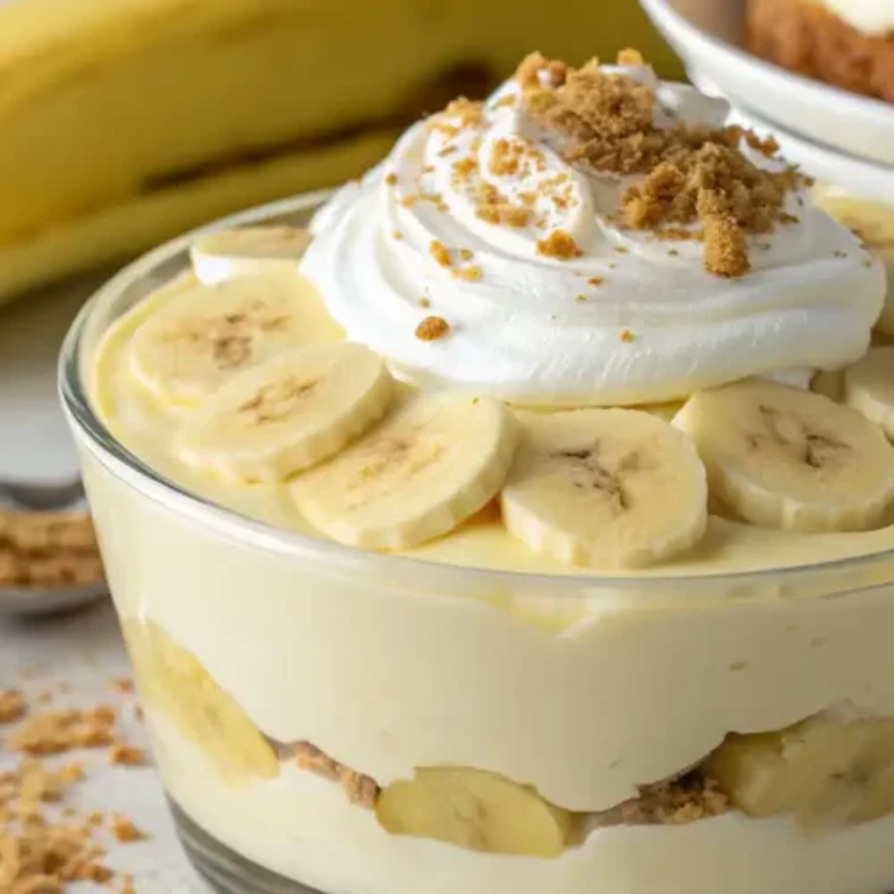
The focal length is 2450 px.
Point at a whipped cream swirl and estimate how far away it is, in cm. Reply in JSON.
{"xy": [581, 294], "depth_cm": 35.8}
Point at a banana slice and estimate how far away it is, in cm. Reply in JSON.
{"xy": [412, 472], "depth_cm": 33.9}
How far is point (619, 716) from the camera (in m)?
0.32
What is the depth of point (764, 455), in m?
0.34
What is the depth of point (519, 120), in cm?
38.7
